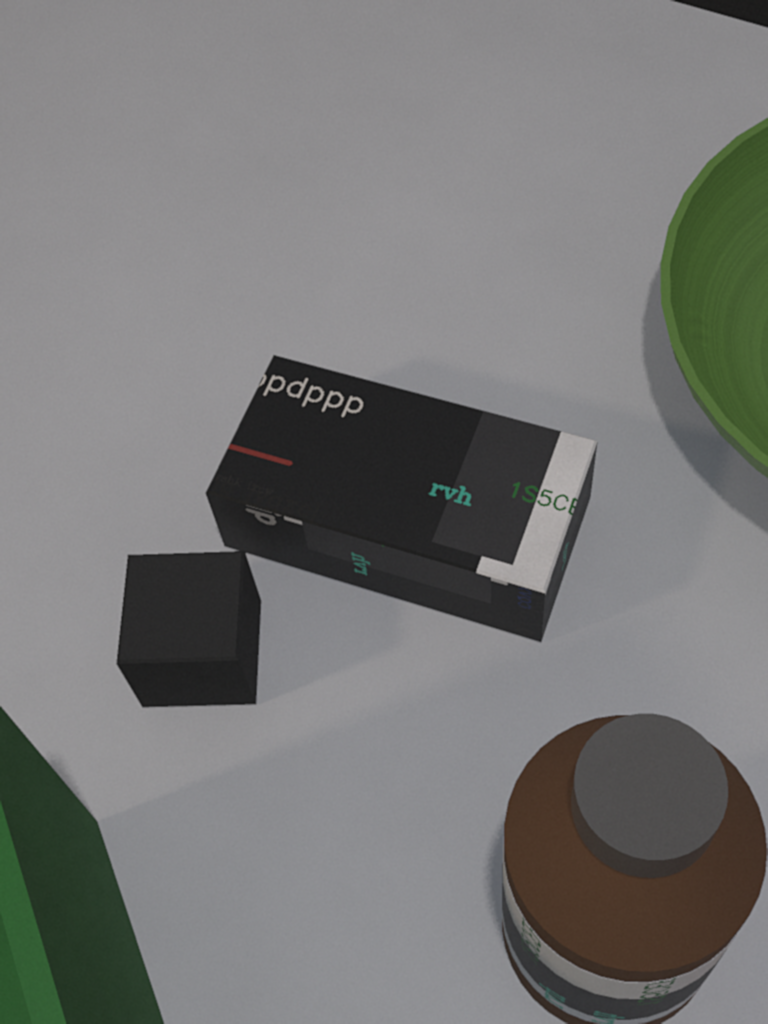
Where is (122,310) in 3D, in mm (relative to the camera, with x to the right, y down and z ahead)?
(-94, -72, 489)

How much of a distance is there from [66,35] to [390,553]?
11.70 inches

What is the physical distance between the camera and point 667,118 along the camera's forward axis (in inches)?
20.34

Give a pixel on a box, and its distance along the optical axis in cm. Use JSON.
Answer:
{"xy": [405, 495], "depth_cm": 40.2}

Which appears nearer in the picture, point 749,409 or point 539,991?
point 539,991

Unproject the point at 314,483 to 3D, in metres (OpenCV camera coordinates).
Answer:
(-0.021, -0.008, 0.406)

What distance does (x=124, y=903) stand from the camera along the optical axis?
383 mm

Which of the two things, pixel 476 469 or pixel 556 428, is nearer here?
pixel 476 469

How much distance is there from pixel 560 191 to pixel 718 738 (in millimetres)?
215

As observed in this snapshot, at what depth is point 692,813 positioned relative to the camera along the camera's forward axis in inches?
10.48

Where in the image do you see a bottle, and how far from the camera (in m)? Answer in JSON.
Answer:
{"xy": [627, 868], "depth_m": 0.271}

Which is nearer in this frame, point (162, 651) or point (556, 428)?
point (162, 651)

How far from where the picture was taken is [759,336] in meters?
0.456

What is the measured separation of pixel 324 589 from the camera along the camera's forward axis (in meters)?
0.428

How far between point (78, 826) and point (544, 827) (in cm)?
13.3

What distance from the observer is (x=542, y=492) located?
1.309 ft

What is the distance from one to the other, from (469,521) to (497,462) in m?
0.022

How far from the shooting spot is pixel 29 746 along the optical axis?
334 mm

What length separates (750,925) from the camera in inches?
14.51
